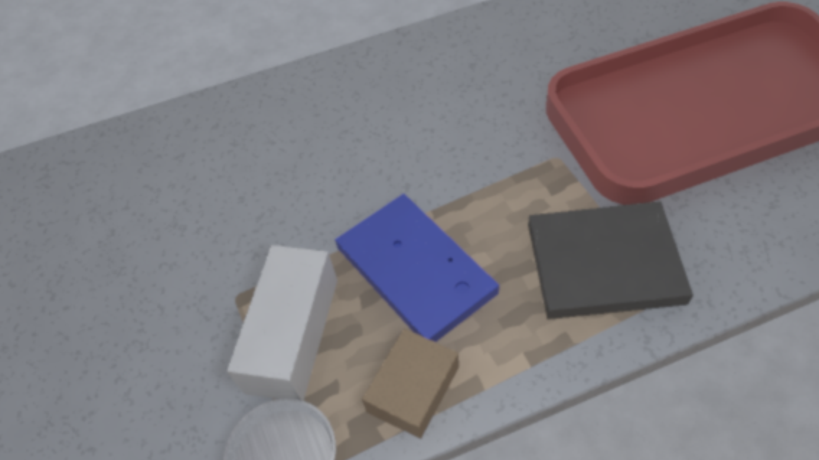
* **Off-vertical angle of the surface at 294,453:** 90°
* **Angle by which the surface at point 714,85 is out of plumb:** 90°
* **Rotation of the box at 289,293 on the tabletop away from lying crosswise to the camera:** 79°
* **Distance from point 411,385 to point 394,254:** 155 mm
